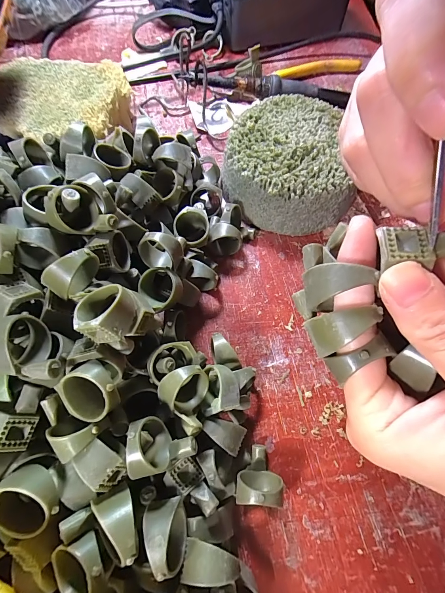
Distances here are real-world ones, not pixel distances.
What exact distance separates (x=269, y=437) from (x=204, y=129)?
266 mm

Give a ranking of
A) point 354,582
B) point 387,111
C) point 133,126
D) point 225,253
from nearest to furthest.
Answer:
point 387,111
point 354,582
point 225,253
point 133,126

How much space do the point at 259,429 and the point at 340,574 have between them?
79 mm

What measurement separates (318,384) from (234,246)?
115 mm

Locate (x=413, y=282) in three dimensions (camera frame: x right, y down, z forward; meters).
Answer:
(0.061, -0.004, 0.094)

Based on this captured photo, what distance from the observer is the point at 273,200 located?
0.209 meters

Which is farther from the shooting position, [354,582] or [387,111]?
[354,582]

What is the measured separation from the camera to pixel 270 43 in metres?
0.326

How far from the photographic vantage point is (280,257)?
0.228m

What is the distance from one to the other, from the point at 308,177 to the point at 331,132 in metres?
0.049

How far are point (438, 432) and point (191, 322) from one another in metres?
0.148

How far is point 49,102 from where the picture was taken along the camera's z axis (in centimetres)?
23.5

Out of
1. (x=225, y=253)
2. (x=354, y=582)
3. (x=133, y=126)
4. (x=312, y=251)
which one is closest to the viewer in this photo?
(x=312, y=251)

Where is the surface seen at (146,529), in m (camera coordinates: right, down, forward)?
(-0.032, 0.099, 0.126)

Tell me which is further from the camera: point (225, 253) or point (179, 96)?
point (179, 96)

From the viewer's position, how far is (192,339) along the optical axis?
20.3 centimetres

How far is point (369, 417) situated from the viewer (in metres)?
0.104

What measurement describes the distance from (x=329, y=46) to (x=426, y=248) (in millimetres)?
352

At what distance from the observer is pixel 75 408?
0.434ft

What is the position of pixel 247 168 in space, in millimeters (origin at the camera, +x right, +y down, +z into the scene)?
(18, -91, 209)

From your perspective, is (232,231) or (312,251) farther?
(232,231)

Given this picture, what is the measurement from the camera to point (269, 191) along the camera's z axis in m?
0.204

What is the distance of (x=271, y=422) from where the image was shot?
0.599ft
